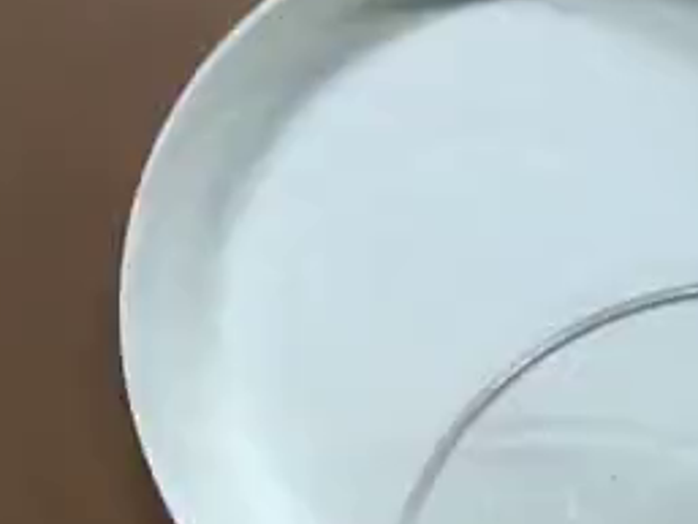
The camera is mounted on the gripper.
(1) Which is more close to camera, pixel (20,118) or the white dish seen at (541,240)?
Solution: The white dish seen at (541,240) is closest.
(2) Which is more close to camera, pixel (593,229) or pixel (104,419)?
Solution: Pixel (593,229) is closest.
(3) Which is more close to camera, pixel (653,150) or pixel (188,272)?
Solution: Pixel (653,150) is closest.
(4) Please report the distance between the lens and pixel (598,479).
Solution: Its depth is about 230 mm.
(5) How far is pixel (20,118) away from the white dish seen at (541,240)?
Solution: 129 mm
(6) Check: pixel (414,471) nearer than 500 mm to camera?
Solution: yes
